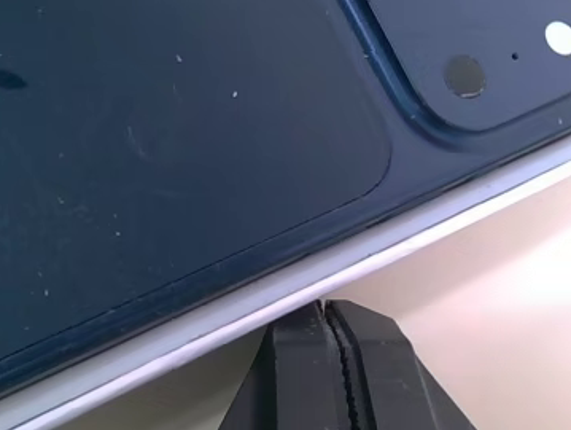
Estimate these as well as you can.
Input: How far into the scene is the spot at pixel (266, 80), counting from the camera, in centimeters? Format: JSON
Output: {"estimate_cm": 8.9}
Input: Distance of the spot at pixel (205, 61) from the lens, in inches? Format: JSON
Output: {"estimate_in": 3.5}
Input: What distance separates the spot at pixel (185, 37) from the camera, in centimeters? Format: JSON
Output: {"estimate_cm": 8.9}
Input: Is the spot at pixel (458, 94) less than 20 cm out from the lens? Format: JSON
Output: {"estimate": true}
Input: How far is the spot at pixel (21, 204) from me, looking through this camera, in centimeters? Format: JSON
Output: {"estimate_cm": 7.8}
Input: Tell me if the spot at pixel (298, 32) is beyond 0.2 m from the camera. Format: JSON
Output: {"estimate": false}
